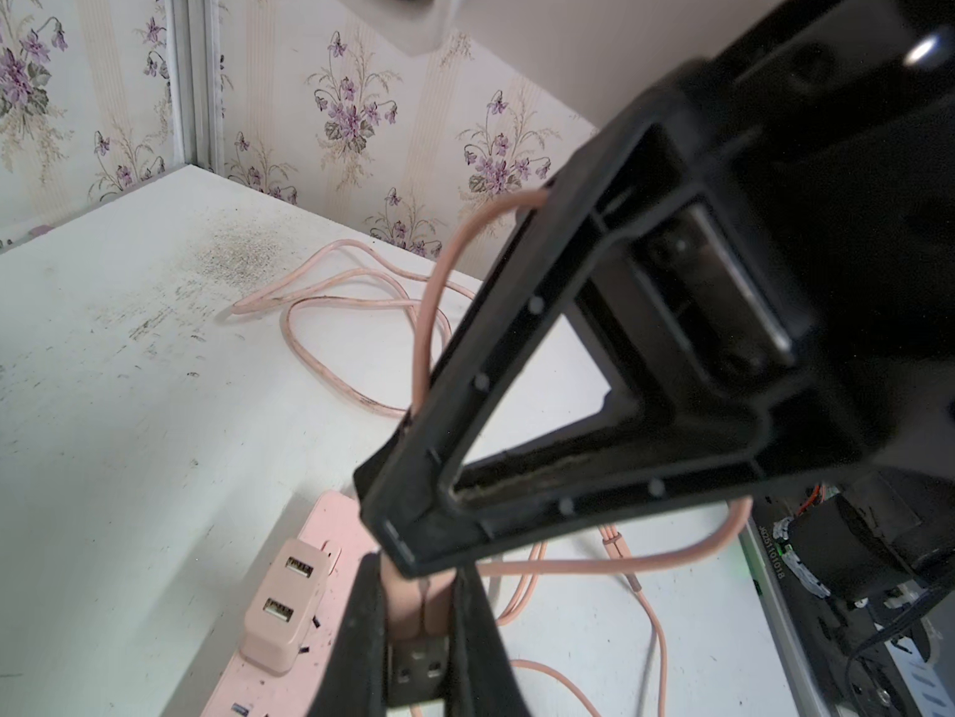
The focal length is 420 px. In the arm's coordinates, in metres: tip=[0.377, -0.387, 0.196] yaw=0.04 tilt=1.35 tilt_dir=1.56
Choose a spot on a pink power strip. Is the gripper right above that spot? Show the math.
Pink power strip: at (252, 692)
Going straight down, the gripper lands at: (419, 573)
Gap right in the picture: about -0.043 m
Gap up in the picture: about 0.012 m (measured parallel to the ground, though from here the point appears below the landing spot)
Picture right, in the arm's axes = (cos(yaw), sin(yaw)) = (cos(0.04), sin(0.04)) = (0.999, 0.040)
Picture up, in the arm's axes = (-sin(yaw), cos(yaw)) = (-0.040, 0.999)
Move = gap right * picture right + gap up * picture up = -0.043 * (0.999, 0.040) + 0.012 * (-0.040, 0.999) = (-0.043, 0.010) m
Goal = tip + move = (0.377, -0.387) + (-0.043, 0.010) = (0.334, -0.377) m
Length of the move = sqrt((-0.043)^2 + 0.010^2) = 0.044 m
Lined up (within 0.02 m)? 0.044 >= 0.02, so no
